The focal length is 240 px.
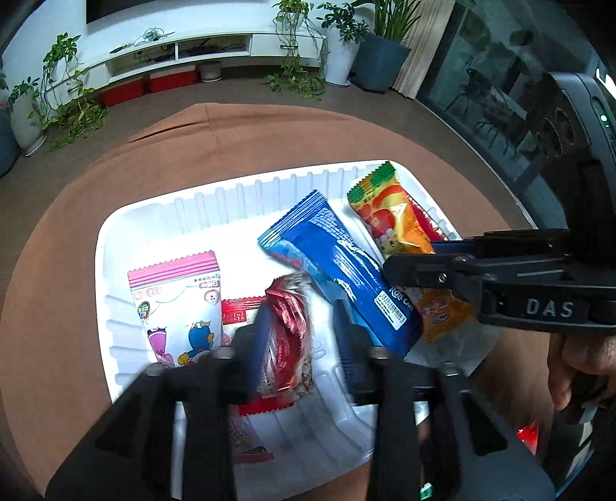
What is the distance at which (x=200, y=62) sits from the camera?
112.8 cm

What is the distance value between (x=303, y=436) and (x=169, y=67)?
182.1 centimetres

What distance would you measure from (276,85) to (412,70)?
4.224 ft

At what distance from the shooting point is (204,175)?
0.232 metres

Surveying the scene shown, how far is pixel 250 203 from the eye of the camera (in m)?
0.178

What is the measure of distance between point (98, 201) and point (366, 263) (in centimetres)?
27.7

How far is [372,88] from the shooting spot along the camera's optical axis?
1.581m

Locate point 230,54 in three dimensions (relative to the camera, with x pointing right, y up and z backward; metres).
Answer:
(-0.452, 1.233, -1.108)

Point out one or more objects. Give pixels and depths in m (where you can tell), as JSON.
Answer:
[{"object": "white TV cabinet", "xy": [173, 50]}, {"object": "glass door", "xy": [481, 96]}, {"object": "blue packet", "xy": [343, 266], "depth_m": 0.153}, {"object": "white ribbed tray", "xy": [231, 200], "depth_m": 0.171}]

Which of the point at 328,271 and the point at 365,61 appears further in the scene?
the point at 365,61

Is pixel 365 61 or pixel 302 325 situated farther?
pixel 365 61

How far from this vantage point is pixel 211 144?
256 millimetres

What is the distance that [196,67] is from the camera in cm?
116.5

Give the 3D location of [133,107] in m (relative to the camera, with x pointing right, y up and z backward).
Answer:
(-1.078, 0.898, -1.045)

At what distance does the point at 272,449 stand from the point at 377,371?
0.112m

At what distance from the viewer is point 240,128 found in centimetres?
27.9

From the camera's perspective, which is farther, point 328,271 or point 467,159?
point 467,159

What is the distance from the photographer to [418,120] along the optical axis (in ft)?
5.164
